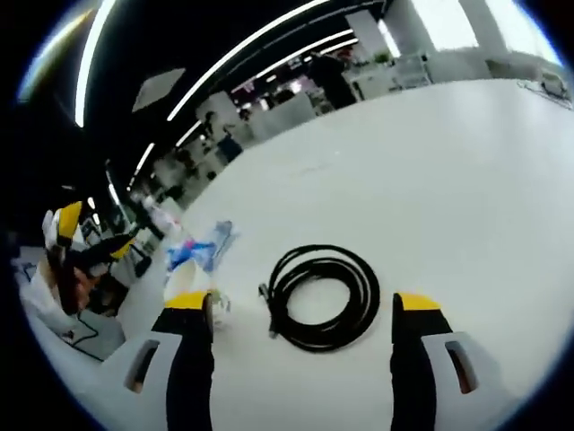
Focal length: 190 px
- the spot at 155,284 or the spot at 369,295 nearer to camera
Reply in plain English.
- The spot at 369,295 is in front.
- The spot at 369,295 from the spot at 155,284, distance? Reply in plain English.
- Roughly 21.5 inches.
- How far off is the spot at 398,98 from the spot at 200,136? Reply in plain English.
- approx 178.4 inches
- Now find how far the spot at 241,52 is from the spot at 317,130. Reply in plain English.
- Looks like 173.1 inches.
- Can you tell how far the spot at 200,136 is from the camera? Reply in plain English.
- I'd estimate 154.6 inches.
- From the camera, how far is the spot at 281,99? Reply in plain English.
- 90.6 inches from the camera.
- How far is the spot at 398,98 from me, looking through this camera? Reply in plain English.
- The spot at 398,98 sits about 23.3 inches away.
